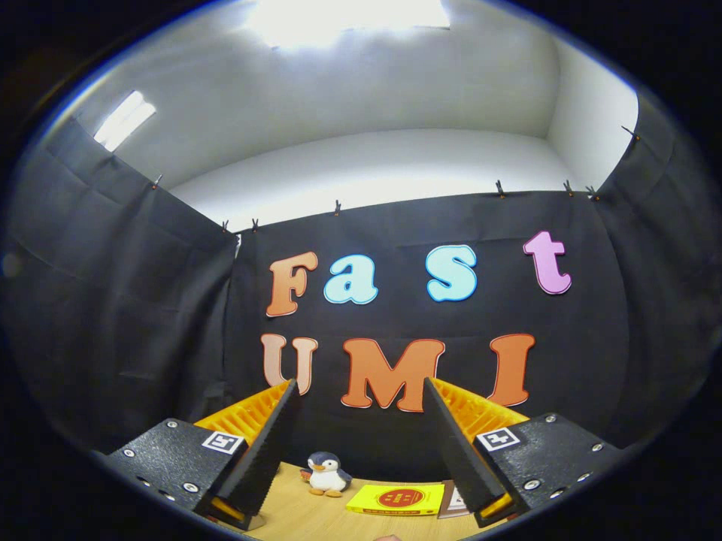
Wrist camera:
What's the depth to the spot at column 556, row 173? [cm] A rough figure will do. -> 126
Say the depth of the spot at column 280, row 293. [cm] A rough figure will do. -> 110
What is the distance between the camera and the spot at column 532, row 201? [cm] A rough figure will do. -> 84
